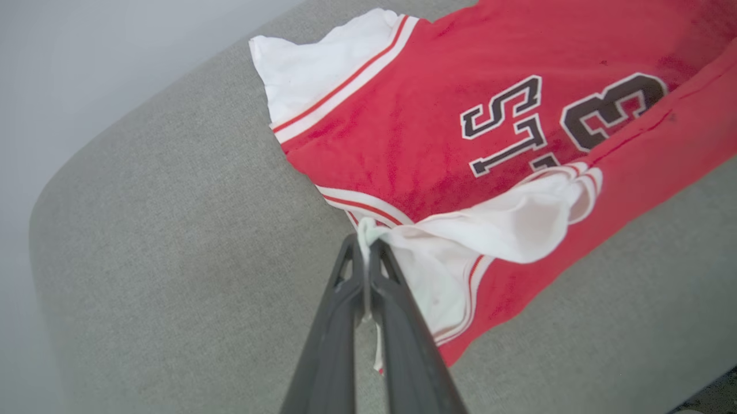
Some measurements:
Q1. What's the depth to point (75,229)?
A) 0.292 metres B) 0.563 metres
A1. A

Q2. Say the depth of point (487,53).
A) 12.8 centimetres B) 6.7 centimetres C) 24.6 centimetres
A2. C

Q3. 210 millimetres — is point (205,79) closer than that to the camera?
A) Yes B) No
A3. B

